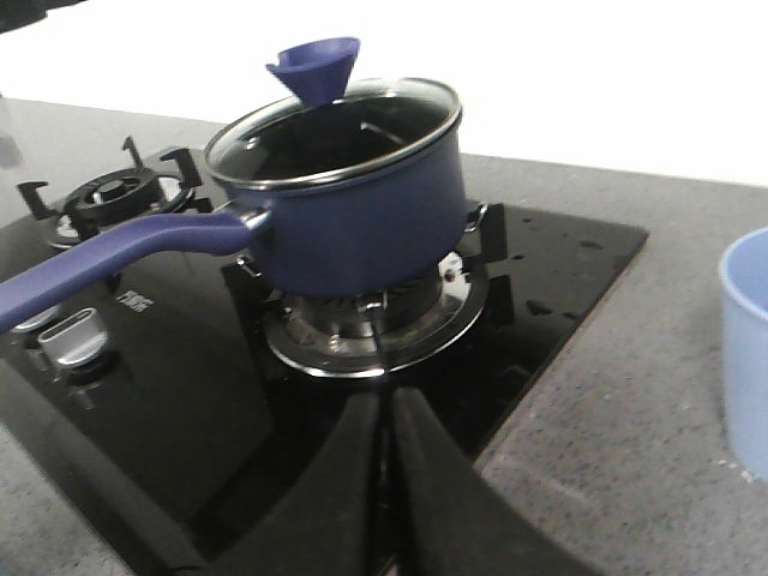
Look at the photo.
Would the NumPy slice img[:, img.shape[1] // 2:] include the long handle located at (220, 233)?
no
Trimming the image from the bottom edge upward, which of the long handle or the blue dished lid knob located at (316, 69) stays visible longer?
the blue dished lid knob
If the image is given a quarter turn clockwise, would the long handle end up below or above the silver control knob located at (78, 339)?
below
In a left-right flipped copy of this image, is the gripper to the right or left of the silver control knob located at (78, 339)?
left
